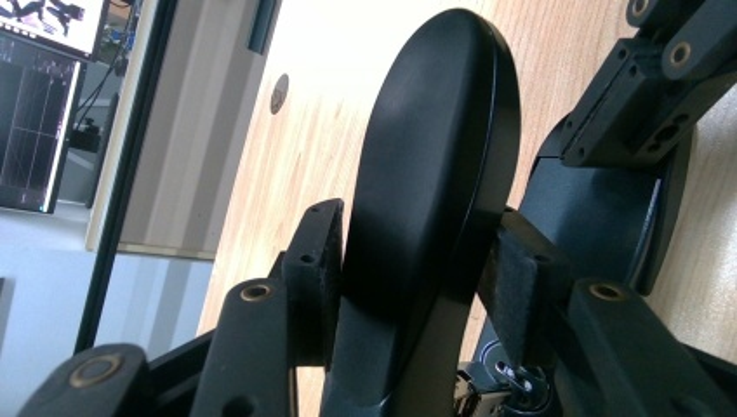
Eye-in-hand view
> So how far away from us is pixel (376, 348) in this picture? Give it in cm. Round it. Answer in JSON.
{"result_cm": 8}
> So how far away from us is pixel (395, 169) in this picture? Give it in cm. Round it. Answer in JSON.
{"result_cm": 8}
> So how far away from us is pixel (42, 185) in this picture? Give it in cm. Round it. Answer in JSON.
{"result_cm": 148}
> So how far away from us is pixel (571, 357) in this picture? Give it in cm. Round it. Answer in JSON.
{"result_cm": 6}
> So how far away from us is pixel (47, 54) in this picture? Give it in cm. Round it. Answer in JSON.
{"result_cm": 146}
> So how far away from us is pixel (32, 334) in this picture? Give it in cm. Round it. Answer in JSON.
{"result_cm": 115}
